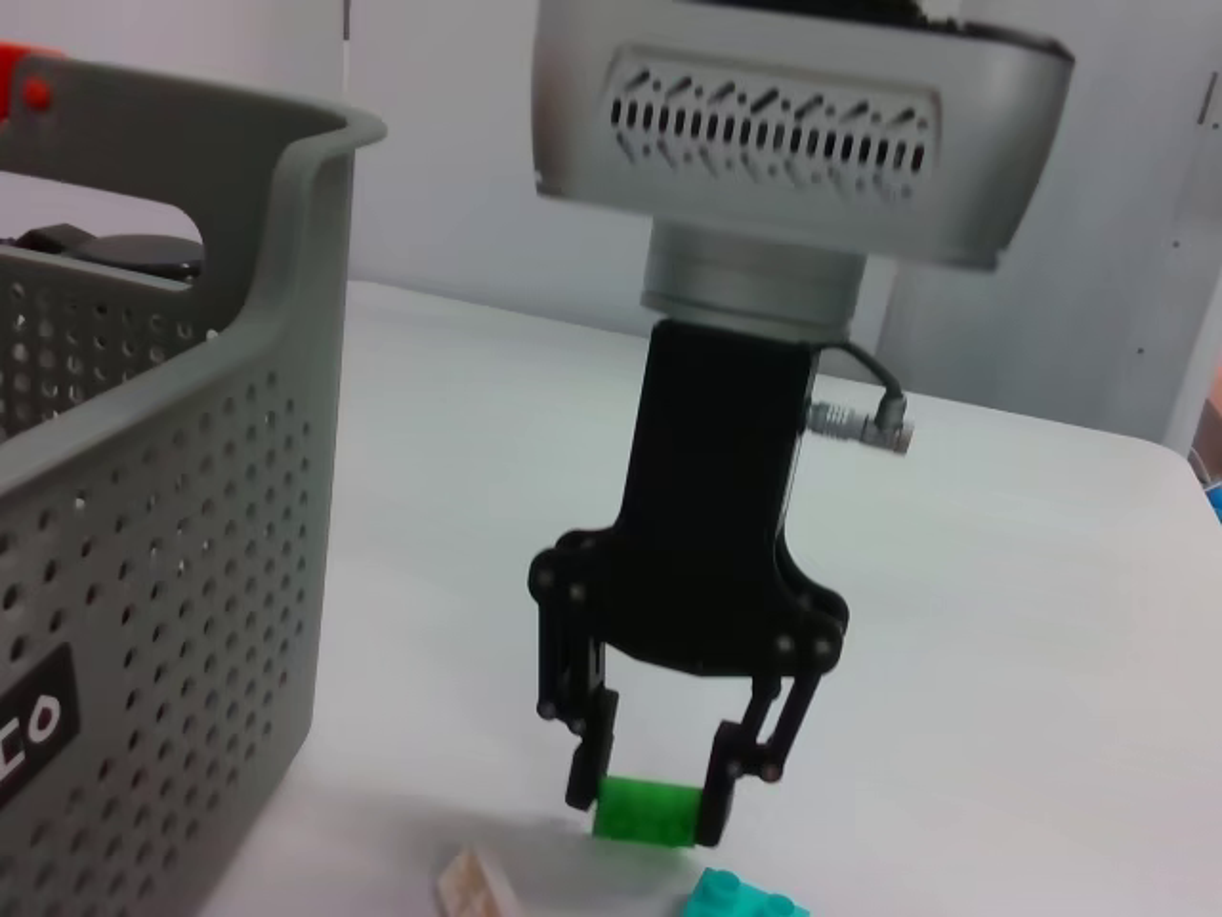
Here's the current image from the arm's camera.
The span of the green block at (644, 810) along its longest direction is 3 cm.
